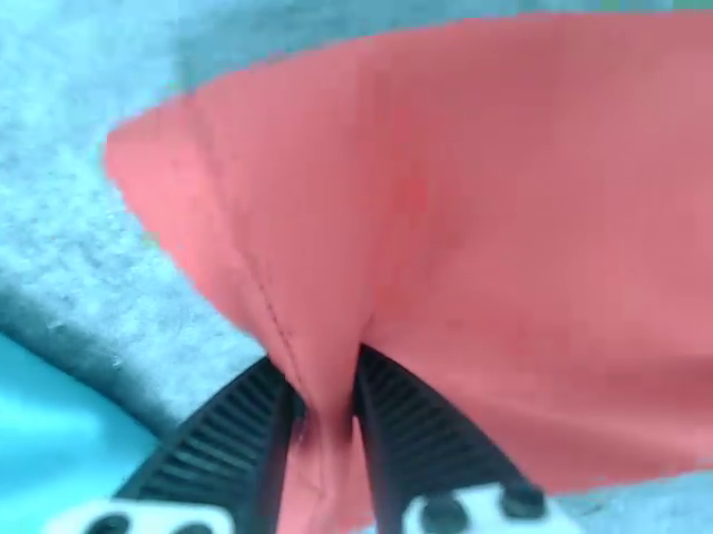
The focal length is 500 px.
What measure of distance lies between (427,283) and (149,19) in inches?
3.74

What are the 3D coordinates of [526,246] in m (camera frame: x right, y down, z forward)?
(0.044, -0.006, 0.130)

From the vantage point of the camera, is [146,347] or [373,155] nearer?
[373,155]

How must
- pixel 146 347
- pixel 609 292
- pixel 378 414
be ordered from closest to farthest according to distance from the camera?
pixel 378 414 → pixel 609 292 → pixel 146 347

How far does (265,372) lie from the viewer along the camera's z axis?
11.4 cm

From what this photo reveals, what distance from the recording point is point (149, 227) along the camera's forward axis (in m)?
0.144

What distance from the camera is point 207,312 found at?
0.155 m

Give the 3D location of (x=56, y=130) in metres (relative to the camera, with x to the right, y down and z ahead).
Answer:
(-0.079, -0.036, 0.133)

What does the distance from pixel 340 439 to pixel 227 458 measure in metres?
0.049

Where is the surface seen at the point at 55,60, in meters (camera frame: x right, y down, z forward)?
(-0.075, -0.052, 0.126)

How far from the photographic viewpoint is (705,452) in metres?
0.151

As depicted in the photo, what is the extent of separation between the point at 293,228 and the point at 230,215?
15 millimetres

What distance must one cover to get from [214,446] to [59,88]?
0.100 metres

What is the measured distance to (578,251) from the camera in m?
0.131

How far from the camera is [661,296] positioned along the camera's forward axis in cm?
13.7

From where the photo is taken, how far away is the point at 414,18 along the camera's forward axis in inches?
4.89

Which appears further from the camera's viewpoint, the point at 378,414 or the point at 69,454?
the point at 69,454

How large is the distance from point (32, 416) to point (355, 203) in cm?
10.9

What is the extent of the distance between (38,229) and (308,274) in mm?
83

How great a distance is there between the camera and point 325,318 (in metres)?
0.123

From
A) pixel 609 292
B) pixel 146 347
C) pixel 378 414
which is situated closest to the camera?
pixel 378 414

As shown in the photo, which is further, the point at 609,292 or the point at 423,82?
the point at 609,292

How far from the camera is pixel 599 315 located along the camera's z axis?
0.454 feet
